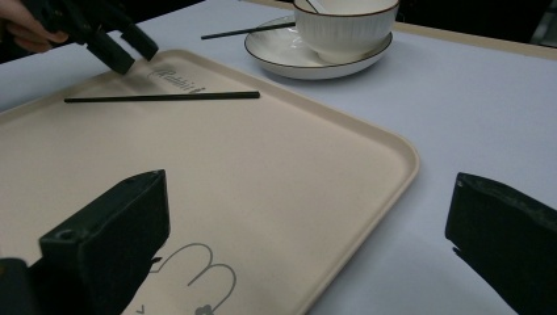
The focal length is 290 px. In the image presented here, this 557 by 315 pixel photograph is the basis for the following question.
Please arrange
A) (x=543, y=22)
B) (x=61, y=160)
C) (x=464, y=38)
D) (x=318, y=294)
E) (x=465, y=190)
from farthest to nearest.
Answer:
(x=543, y=22) > (x=464, y=38) > (x=61, y=160) > (x=318, y=294) > (x=465, y=190)

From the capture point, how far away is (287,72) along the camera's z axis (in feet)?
1.02

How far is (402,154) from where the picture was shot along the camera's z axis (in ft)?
0.73

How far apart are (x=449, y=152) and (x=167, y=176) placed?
23.1cm

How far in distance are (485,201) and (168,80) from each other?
35.8cm

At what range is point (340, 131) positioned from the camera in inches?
10.00

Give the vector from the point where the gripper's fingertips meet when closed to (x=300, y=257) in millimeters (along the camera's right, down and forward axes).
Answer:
(5, 55, 62)

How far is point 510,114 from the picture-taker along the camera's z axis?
0.25 m

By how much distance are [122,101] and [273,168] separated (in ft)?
0.72

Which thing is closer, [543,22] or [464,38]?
[464,38]

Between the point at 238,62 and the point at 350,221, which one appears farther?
the point at 238,62

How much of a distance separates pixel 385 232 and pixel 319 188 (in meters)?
0.05

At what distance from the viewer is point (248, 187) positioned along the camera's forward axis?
219 mm

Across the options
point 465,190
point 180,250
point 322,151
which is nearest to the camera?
point 465,190

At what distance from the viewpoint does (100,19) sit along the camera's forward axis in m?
0.32

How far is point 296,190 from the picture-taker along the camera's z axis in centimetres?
21.2

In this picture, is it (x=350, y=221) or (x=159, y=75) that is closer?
(x=350, y=221)

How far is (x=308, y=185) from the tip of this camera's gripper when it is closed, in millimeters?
104

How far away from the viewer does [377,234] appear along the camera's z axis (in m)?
0.18

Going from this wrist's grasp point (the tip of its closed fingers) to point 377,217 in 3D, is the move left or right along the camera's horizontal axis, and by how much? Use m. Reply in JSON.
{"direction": "right", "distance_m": 0.054}

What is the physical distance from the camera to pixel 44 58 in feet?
1.54

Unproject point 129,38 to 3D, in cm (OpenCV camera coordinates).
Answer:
(-18.0, -14.4, 34.3)

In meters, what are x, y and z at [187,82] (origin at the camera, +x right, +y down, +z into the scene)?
(-0.112, -0.093, 0.351)

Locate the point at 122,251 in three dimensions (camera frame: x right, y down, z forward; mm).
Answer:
(-37, 23, 68)

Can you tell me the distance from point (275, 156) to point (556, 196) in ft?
0.65

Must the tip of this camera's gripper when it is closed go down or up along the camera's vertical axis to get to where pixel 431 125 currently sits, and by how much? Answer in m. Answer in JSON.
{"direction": "up", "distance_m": 0.035}
